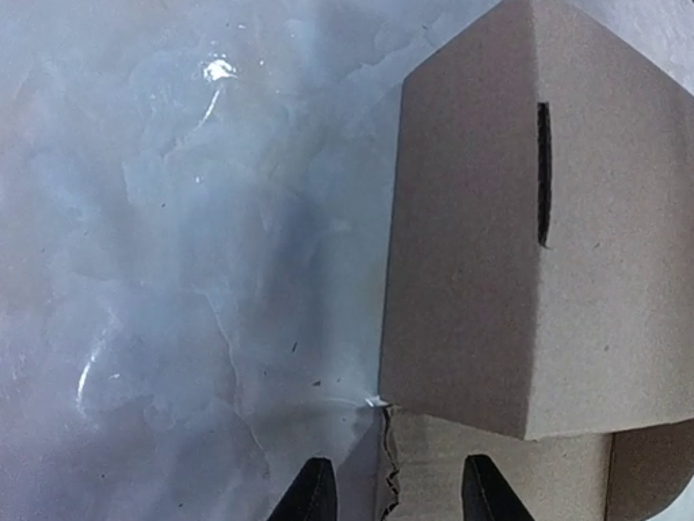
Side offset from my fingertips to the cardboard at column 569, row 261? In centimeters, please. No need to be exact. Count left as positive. -3
